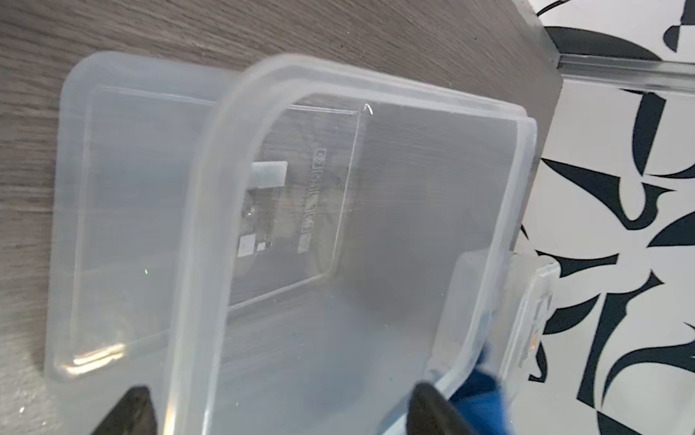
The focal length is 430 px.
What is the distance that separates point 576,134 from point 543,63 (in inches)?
6.95

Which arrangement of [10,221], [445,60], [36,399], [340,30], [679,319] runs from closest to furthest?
[10,221] < [36,399] < [340,30] < [445,60] < [679,319]

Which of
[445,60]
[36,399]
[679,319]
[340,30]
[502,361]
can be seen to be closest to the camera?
[36,399]

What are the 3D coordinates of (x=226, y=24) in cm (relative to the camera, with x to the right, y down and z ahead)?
(-5.4, -8.1, 17.8)

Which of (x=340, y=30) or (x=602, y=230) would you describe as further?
(x=602, y=230)

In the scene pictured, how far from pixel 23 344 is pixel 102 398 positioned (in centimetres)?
4.9

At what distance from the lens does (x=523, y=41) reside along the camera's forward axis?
0.533m

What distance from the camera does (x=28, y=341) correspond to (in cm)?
14.6

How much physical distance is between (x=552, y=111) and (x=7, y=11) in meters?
0.771

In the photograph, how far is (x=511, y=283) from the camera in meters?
0.497

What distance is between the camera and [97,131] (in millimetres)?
144

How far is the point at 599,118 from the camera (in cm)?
73.9

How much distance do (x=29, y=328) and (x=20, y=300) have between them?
0.012 m

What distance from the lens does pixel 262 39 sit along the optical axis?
198 mm

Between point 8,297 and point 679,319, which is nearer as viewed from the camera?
point 8,297

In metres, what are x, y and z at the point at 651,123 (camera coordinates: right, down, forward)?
(0.436, -0.135, 0.710)

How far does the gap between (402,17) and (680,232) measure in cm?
60.1

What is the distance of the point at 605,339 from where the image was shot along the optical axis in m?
0.750

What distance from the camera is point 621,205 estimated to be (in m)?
0.732

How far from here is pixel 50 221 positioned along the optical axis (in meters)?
0.139

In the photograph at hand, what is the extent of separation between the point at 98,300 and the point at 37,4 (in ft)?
0.352

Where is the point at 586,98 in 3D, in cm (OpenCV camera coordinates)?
(37.0, -18.3, 74.4)

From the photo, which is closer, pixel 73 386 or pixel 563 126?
pixel 73 386
